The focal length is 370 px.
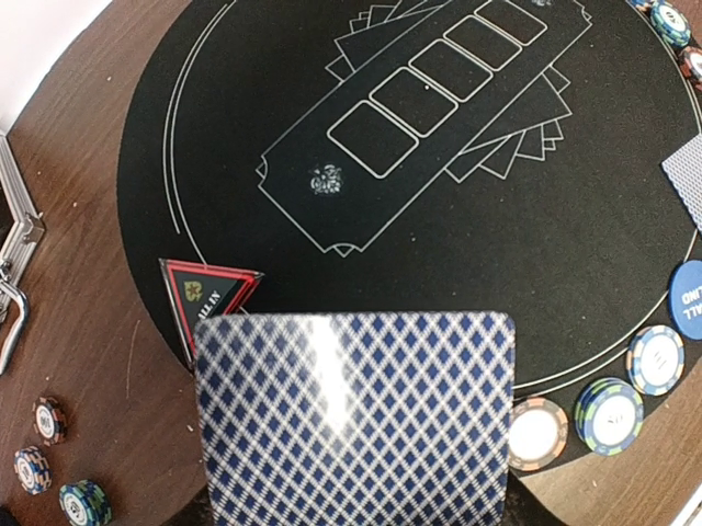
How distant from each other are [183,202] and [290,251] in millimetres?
83

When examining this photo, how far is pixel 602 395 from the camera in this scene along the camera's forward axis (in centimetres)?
15.7

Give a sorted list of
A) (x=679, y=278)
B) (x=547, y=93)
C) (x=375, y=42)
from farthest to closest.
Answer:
(x=375, y=42) > (x=547, y=93) > (x=679, y=278)

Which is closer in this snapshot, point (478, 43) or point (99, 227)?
point (478, 43)

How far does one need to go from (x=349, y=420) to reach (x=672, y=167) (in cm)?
25.3

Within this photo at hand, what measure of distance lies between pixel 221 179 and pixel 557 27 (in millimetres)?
257

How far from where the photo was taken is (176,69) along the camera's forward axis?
0.235m

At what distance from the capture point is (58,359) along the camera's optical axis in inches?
8.60

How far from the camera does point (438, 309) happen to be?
0.185 meters

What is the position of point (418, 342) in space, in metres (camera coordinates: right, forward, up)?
(0.010, 0.064, -0.012)

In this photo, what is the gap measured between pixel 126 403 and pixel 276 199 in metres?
0.170

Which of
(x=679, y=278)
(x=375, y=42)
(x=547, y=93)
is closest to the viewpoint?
(x=679, y=278)

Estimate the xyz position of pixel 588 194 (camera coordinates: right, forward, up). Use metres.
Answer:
(0.131, 0.182, 0.046)

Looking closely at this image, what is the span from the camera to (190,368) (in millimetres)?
198

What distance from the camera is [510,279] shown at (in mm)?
182

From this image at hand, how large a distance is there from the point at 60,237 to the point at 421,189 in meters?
0.281

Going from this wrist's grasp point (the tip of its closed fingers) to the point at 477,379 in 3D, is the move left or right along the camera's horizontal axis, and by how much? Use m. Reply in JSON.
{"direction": "right", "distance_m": 0.020}

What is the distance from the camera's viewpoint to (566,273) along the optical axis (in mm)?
178

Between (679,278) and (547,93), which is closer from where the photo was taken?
(679,278)

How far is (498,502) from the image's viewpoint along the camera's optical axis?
6.1cm

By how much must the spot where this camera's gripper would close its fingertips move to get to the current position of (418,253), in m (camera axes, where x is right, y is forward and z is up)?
(0.029, 0.097, 0.063)

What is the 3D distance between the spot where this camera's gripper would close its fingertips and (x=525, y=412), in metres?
0.111

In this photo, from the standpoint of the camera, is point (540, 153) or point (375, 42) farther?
point (375, 42)

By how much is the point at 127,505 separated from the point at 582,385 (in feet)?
1.018

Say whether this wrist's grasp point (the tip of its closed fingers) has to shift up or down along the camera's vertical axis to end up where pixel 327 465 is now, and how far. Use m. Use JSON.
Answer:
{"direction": "up", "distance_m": 0.019}

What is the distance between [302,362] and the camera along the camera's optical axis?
62 millimetres

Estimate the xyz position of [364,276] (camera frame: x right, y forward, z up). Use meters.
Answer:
(0.002, 0.193, -0.002)
